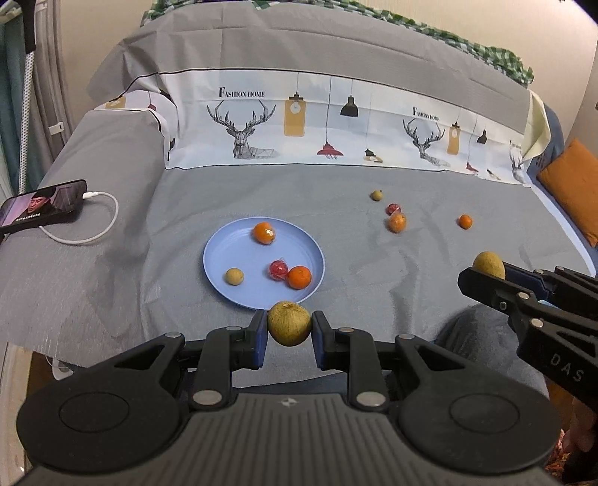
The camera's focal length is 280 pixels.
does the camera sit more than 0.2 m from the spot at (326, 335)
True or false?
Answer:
false
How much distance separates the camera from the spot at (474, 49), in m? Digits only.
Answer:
0.711
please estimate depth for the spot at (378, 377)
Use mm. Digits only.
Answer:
69
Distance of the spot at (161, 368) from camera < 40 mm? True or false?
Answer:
false
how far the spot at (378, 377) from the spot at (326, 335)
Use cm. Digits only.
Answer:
4.1
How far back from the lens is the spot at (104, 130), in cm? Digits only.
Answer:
41.8
